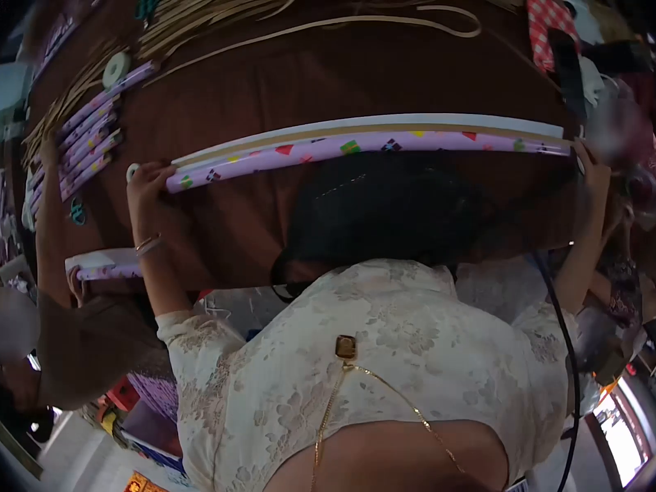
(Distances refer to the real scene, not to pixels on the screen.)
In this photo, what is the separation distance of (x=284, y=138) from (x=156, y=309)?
0.337 meters

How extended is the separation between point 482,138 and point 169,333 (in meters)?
0.552

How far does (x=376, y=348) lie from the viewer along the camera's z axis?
0.703ft

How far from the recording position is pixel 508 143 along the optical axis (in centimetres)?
28.0

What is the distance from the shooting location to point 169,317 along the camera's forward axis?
12.93 inches

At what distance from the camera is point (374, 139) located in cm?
30.8

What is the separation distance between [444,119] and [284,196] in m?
0.261

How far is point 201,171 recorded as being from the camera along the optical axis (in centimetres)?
34.9

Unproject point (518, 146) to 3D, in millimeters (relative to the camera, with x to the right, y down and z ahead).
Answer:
(291, -154, 280)

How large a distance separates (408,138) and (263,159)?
0.660 feet

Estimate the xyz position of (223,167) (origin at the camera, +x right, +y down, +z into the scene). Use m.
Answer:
(-0.158, -0.118, 0.342)

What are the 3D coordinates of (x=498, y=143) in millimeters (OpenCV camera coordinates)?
(249, -152, 284)

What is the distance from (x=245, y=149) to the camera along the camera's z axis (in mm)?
339

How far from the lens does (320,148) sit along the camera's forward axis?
0.320 meters

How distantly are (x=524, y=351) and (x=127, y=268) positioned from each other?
0.706 metres

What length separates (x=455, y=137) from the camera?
294mm

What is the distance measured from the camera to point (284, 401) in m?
0.172
